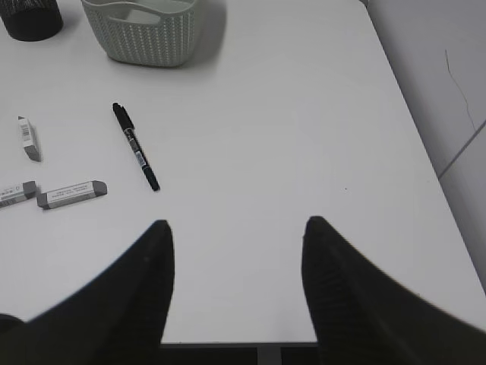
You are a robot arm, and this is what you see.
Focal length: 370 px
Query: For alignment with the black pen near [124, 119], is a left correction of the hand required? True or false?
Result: True.
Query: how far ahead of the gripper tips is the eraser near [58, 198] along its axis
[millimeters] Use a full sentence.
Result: The forward distance from the fingertips along the tool axis to the eraser near [58, 198] is 233 mm.
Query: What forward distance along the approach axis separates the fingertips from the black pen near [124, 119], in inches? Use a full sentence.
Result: Moving straight along its axis, the tool tip reaches the level of the black pen near [124, 119] after 13.1 in.
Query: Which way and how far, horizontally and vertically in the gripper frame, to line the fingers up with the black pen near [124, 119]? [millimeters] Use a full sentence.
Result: It's 133 mm to the left and 59 mm down in the gripper's frame.
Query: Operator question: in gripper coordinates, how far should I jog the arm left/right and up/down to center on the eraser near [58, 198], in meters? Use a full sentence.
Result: Move the gripper 0.177 m to the left and 0.109 m down.
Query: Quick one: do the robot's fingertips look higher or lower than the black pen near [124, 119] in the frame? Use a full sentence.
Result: The robot's fingertips are lower in the frame.
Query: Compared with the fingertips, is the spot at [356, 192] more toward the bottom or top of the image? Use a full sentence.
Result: The spot at [356, 192] is nearer the top of the image than the fingertips.
